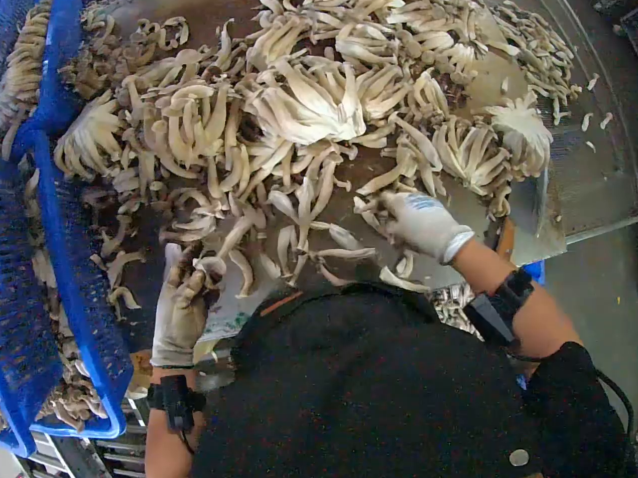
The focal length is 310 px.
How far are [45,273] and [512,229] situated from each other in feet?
2.715

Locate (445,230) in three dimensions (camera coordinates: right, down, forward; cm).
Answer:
(16.0, -1.3, 36.6)

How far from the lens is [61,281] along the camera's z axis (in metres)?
0.375

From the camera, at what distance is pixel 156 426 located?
0.308 m

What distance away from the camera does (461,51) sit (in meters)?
0.475

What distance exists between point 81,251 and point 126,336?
0.207 m

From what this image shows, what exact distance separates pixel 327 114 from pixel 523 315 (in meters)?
0.351

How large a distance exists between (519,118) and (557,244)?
0.301 meters

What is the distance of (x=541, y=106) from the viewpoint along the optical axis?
2.006ft

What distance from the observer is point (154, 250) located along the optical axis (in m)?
0.516

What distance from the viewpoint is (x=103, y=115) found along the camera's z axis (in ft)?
1.372

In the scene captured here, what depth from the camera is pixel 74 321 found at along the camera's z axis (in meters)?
0.375

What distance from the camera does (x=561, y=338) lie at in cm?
28.5

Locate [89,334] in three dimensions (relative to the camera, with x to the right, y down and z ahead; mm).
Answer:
(-385, 153, 395)

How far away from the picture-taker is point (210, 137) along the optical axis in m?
0.413

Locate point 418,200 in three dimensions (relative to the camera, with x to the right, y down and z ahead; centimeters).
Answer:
(13.4, -5.3, 40.1)
